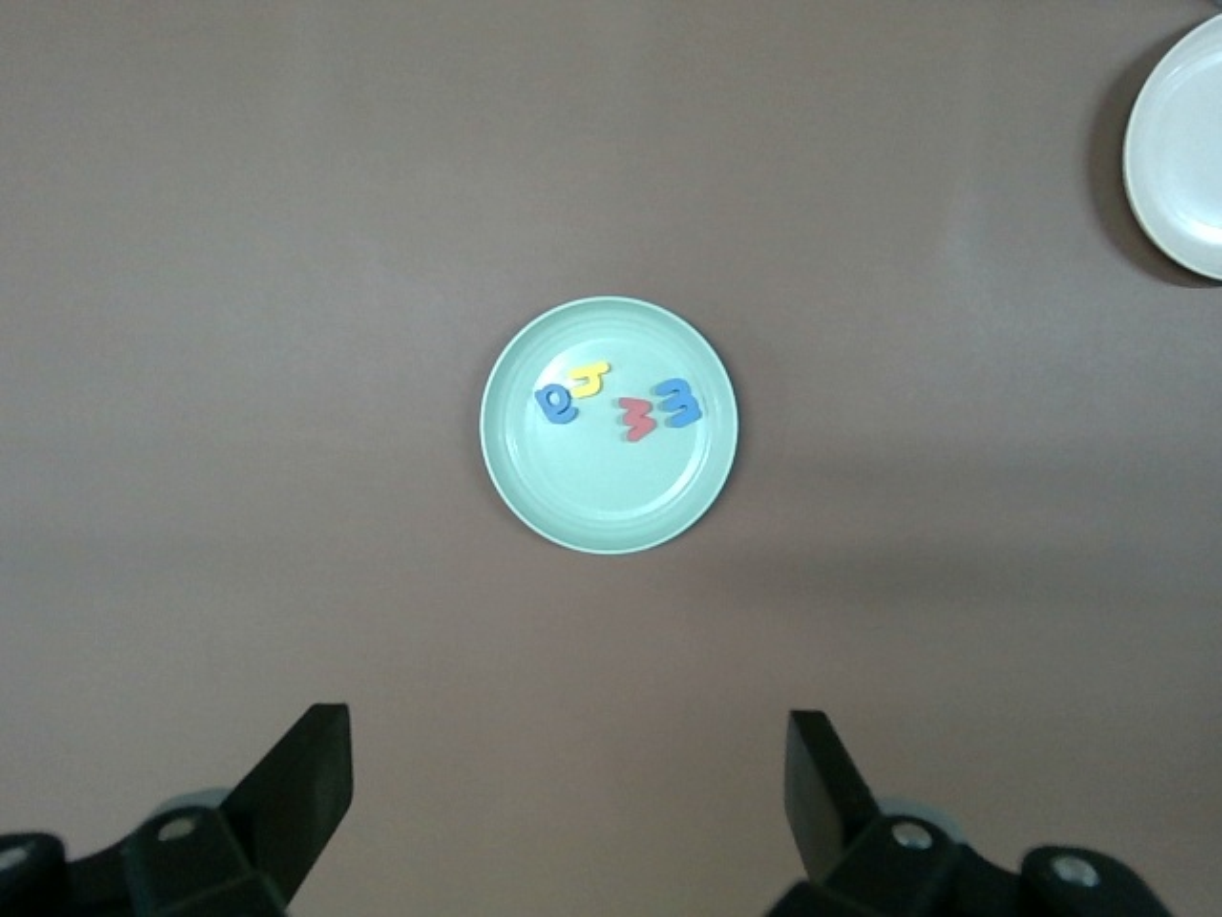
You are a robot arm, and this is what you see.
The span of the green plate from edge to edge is 19.8 cm.
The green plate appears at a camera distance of 59.5 cm.
